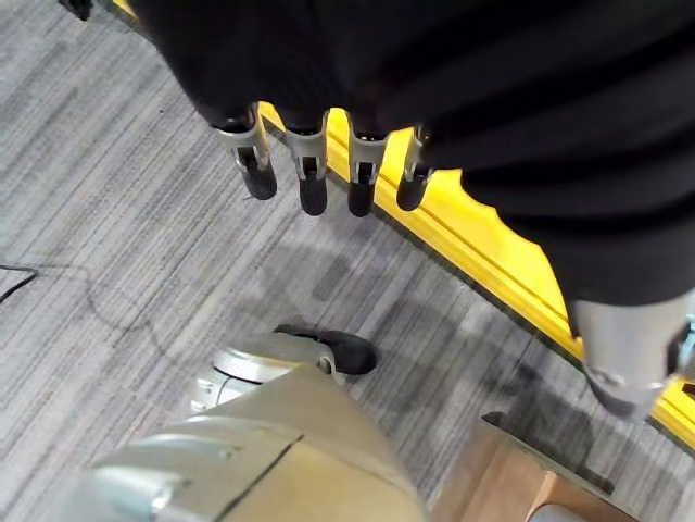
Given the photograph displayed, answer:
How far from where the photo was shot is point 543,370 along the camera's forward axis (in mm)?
620

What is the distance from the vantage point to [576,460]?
624mm

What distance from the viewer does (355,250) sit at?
581 mm

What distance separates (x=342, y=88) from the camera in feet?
0.220

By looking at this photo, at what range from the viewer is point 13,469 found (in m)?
0.514

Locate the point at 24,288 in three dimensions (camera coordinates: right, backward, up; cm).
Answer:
(-51.7, -53.2, -1.1)

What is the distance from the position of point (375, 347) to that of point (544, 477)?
0.297 m

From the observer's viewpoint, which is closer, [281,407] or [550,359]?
[281,407]

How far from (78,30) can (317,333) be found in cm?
63.9

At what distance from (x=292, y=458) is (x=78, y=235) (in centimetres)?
59.3

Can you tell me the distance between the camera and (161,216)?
554mm

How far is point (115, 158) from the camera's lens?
55.3 centimetres

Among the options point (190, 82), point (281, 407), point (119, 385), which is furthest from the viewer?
point (119, 385)

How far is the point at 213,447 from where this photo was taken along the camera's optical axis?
0.136 metres

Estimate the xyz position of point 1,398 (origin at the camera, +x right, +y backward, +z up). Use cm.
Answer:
(-54.1, -51.6, -17.9)

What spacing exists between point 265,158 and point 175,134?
1.736ft

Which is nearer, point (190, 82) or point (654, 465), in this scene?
point (190, 82)

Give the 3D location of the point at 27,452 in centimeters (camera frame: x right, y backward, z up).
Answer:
(-50.3, -51.8, -26.3)

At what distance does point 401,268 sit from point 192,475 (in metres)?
0.498

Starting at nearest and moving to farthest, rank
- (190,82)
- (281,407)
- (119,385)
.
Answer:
(190,82)
(281,407)
(119,385)

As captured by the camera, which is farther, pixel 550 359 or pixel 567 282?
pixel 550 359

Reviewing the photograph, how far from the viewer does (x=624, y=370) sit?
0.278 feet

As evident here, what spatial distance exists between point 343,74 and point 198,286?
553 mm
